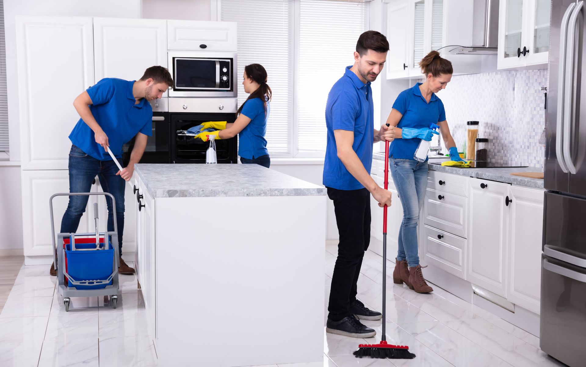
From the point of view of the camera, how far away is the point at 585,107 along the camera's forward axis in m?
2.24

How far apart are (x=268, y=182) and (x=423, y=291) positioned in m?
1.60

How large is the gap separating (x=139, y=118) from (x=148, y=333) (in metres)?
1.55

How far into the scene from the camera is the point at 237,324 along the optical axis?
231 cm

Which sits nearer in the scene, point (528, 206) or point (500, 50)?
point (528, 206)

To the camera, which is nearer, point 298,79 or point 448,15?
point 448,15

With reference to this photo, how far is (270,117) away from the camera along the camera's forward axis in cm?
523

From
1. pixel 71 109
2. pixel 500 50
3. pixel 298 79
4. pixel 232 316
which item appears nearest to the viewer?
pixel 232 316

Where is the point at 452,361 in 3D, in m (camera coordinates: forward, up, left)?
(2.52, -0.80, -0.72)

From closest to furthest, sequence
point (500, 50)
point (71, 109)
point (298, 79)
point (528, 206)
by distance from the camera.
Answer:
point (528, 206)
point (500, 50)
point (71, 109)
point (298, 79)

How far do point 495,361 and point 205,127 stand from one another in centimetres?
252

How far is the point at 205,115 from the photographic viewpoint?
422cm

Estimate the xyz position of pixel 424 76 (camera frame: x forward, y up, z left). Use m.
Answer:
(4.05, 0.78, -0.96)

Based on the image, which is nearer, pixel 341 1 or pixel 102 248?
pixel 102 248

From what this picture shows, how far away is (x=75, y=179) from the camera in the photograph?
3746 millimetres

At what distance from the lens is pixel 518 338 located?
9.25ft

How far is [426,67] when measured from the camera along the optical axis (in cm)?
345

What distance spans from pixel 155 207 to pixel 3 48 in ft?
10.9

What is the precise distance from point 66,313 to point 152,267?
116cm

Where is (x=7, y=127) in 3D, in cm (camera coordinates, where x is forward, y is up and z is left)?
(473, 47, 242)

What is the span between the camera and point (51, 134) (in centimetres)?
408

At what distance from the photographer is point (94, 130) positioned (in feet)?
11.5

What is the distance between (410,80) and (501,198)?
2.31 meters
